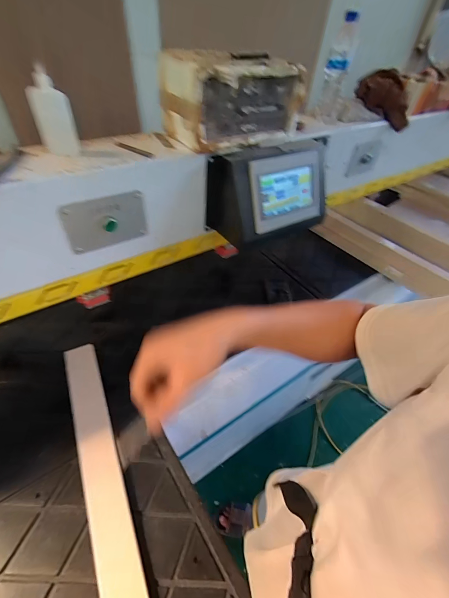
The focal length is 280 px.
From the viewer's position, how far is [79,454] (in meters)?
0.56

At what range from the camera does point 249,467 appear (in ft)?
4.39

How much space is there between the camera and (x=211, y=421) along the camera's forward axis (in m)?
0.76

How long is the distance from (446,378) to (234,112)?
557mm

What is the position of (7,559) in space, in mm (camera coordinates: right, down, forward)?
(-365, 437, 469)

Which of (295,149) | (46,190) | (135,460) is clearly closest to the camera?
(46,190)

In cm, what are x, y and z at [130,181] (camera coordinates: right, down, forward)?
(-17.1, -21.3, 50.6)

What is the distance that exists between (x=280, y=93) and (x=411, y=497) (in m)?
0.68

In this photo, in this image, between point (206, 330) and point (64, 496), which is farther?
point (64, 496)

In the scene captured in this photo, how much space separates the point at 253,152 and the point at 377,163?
1.910 feet

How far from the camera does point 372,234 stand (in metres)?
1.14

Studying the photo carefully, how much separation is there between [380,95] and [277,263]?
1.939ft

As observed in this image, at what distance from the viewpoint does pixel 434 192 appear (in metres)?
1.46

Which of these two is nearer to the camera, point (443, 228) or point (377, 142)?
point (377, 142)

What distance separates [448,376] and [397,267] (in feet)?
3.14

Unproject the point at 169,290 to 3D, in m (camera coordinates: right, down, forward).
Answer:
(-0.181, -0.028, 0.925)

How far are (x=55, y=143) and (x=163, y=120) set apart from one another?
8.78 inches

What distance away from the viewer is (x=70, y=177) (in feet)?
1.48

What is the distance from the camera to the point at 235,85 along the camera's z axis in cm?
50.1

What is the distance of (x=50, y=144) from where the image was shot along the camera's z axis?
19.23 inches

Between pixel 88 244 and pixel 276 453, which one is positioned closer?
pixel 88 244

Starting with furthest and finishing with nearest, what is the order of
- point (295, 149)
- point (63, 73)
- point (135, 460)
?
point (63, 73) → point (295, 149) → point (135, 460)

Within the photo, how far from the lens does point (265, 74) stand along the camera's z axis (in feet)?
1.72
